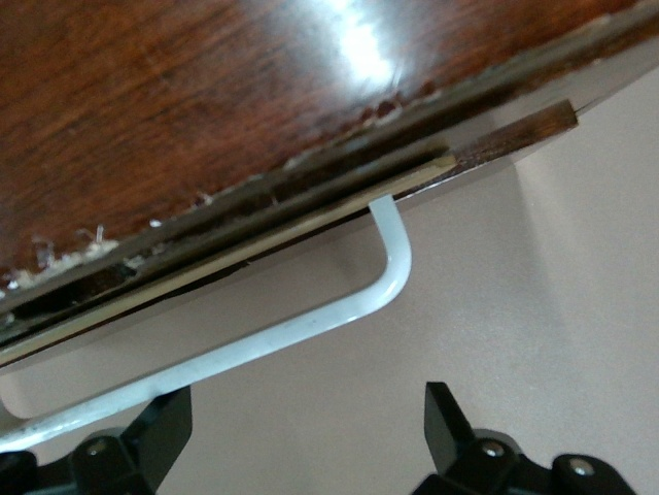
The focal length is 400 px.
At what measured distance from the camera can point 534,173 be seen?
26.0 centimetres

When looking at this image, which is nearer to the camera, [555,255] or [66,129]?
[66,129]

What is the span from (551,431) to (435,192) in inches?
6.93

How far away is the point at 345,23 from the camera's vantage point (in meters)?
0.062

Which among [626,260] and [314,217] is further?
[626,260]

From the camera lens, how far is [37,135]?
0.225 feet

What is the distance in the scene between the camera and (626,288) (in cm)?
25.4

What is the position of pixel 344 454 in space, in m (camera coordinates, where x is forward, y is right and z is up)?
(0.280, 0.008, -0.142)

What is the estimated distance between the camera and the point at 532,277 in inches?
10.31

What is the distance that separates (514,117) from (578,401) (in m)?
0.239

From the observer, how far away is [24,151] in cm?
6.9

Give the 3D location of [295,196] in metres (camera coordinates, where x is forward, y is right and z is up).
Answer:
(0.086, -0.008, 0.012)

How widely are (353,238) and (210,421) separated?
0.558 ft

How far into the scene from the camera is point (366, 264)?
0.276m

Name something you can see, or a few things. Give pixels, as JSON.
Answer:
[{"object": "drawer", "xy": [256, 223]}]

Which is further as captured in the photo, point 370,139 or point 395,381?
point 395,381

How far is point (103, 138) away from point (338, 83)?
0.041m

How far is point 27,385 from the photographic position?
31.0 cm
